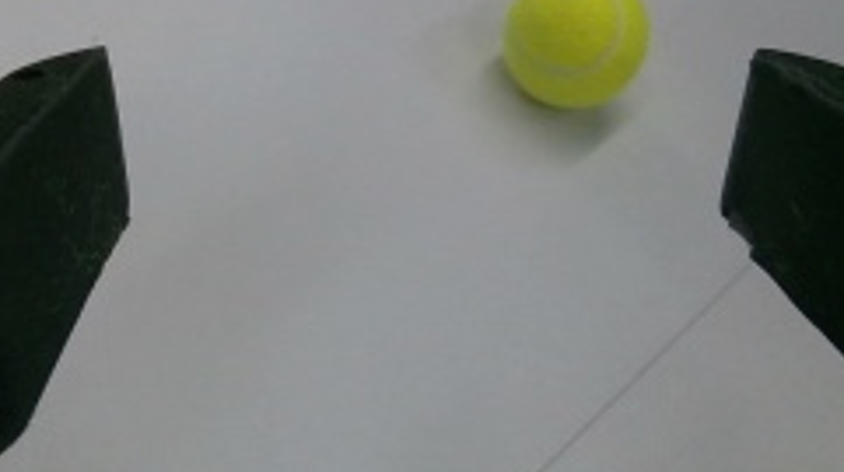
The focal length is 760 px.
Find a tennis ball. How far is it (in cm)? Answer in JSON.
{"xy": [576, 36], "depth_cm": 32.5}
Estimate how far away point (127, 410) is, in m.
0.240
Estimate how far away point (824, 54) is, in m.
0.454
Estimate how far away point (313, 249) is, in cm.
29.2
